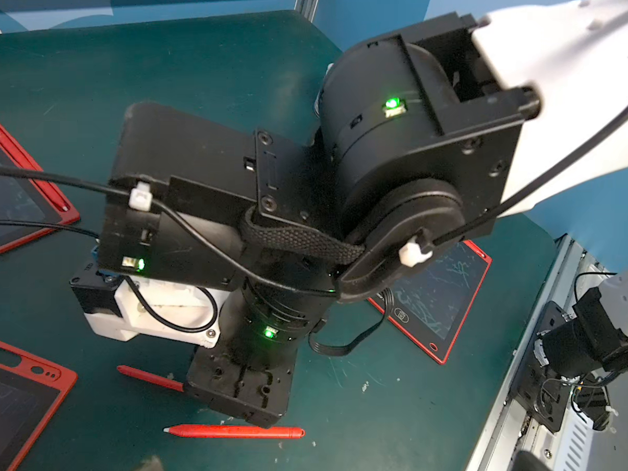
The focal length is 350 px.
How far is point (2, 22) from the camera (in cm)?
42.2
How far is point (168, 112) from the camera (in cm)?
14.5
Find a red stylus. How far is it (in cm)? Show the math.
Pixel: (182, 430)
Edge pixels: (164, 430), (304, 432)
Apparent size = √((304 - 164)² + (432 - 430)²) = 140 px
Actual size ≈ 11.5 cm
Distance from the camera = focal length × actual size / apparent size = 350 × 11.5 / 140 = 28.8 cm
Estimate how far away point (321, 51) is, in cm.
68.6
